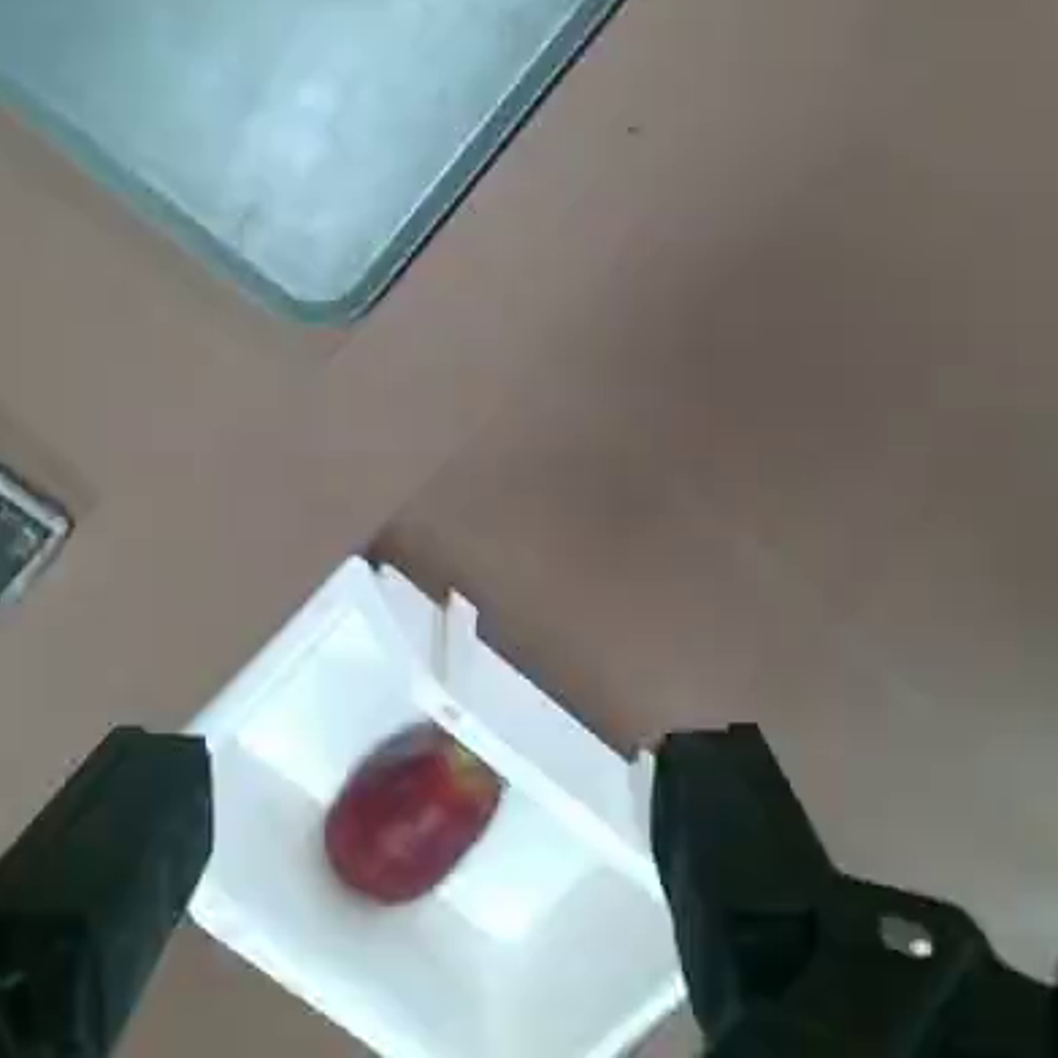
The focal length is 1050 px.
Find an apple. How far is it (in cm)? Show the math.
Location: (409, 810)
Edges: (355, 771), (456, 862)
Size in the image = √((456 - 355)² + (862 - 771)²) = 136 px
Actual size ≈ 6.5 cm
Distance from the camera = focal length × actual size / size in the image = 1050 × 6.5 / 136 = 50.2 cm
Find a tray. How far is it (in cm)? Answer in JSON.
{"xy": [336, 6], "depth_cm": 45.8}
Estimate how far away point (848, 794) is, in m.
0.56
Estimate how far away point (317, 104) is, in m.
0.47
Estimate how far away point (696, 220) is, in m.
0.48
